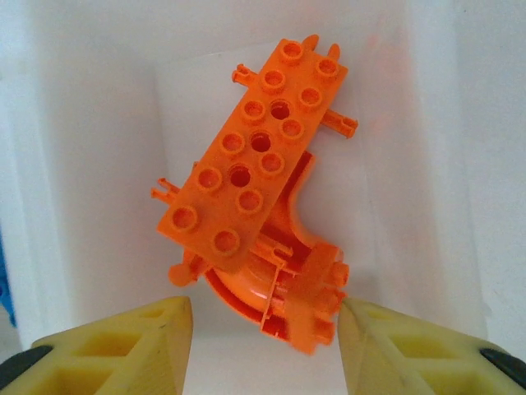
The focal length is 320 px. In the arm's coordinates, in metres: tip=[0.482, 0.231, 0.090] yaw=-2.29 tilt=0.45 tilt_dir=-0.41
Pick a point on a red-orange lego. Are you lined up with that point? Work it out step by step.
Red-orange lego: at (273, 271)
Where the gripper would land: (279, 277)
Offset right in the image ≈ -0.003 m
Offset up in the image ≈ 0.002 m
Image right, in the arm's axes = (cos(yaw), sin(yaw)) = (cos(-2.29), sin(-2.29)) = (-0.659, -0.752)
Image up, in the arm's axes = (-sin(yaw), cos(yaw)) = (0.752, -0.659)
Move = offset right × image right + offset up × image up = -0.003 × (-0.659, -0.752) + 0.002 × (0.752, -0.659) = (0.003, 0.001) m
New position = tip + move = (0.482, 0.231) + (0.003, 0.001) = (0.485, 0.232) m
Length of the move = √(0.003² + 0.001²) = 0.003 m
Lined up (within 0.02 m)? 0.003 < 0.02, so yes
